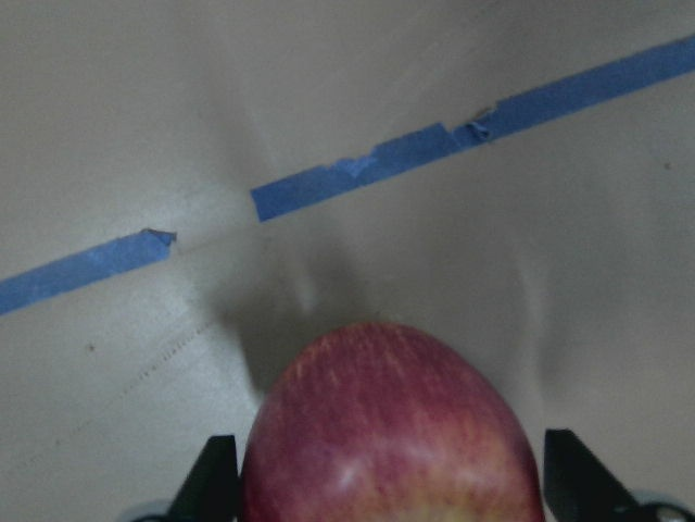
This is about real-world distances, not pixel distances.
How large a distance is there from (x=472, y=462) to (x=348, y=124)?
92 millimetres

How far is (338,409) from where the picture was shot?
0.363 ft

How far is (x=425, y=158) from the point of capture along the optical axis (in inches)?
5.72

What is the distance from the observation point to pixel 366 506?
0.10 m

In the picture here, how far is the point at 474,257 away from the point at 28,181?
131 mm

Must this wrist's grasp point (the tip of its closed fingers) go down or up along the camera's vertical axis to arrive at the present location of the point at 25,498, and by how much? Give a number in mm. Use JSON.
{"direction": "down", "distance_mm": 23}

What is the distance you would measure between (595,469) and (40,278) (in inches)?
6.32

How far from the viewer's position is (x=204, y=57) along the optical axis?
0.14m

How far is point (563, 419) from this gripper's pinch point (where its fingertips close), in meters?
0.06

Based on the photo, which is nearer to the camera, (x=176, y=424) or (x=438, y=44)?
(x=438, y=44)

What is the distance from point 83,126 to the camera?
140 mm

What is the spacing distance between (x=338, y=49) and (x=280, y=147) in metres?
0.03

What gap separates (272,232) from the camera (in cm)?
14.9

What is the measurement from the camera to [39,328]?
0.508ft

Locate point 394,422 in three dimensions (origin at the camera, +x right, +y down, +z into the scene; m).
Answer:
(0.009, 0.034, 0.107)

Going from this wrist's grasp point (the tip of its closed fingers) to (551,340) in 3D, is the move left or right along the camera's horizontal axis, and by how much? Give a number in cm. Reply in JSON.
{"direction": "right", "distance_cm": 5.2}

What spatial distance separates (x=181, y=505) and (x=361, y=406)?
0.04 meters

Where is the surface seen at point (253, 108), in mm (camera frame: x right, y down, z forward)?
(-27, -42, 141)

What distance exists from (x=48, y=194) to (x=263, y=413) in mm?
89

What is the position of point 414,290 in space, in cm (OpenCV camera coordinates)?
(2.0, 0.9, 15.5)

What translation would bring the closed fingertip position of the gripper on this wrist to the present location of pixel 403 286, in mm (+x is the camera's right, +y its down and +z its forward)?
(5, -50, -6)

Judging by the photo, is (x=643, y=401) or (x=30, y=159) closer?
(x=30, y=159)

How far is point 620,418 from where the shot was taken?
168 millimetres

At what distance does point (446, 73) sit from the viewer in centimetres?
14.0
